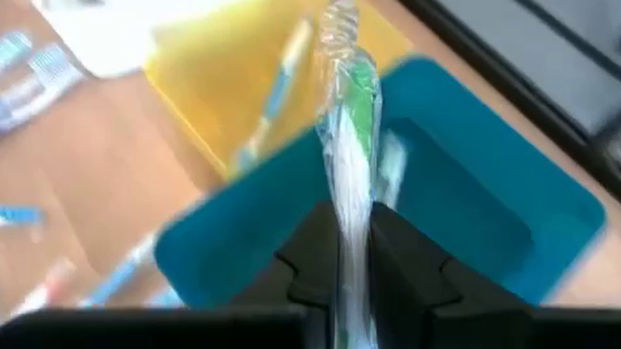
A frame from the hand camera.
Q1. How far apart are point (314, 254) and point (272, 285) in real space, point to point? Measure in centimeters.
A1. 1.3cm

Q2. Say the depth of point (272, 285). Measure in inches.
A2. 2.6in

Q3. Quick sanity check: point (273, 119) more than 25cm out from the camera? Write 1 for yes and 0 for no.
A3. 1

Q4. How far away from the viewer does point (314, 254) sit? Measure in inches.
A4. 3.0in

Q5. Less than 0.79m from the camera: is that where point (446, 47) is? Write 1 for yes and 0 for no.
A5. 1

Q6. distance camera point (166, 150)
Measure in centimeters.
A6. 35.8cm

